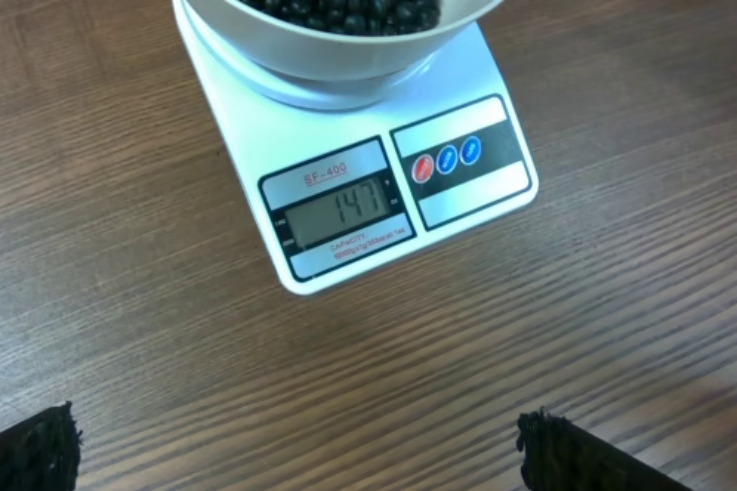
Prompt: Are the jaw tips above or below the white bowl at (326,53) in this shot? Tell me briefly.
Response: The jaw tips appear below the white bowl at (326,53) in the shot.

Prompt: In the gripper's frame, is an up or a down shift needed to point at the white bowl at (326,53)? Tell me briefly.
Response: Move up.

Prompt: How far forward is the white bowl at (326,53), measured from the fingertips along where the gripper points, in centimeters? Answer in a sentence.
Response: In the gripper's forward direction, the gap from the tips to the white bowl at (326,53) measures 11.7 centimeters.

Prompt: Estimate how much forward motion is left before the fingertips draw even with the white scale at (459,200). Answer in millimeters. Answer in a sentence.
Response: The fingertips would come level with the white scale at (459,200) after a forward move of 171 millimeters.

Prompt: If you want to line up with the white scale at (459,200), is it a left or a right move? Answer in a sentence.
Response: Measured against the claw, the white scale at (459,200) lies right.

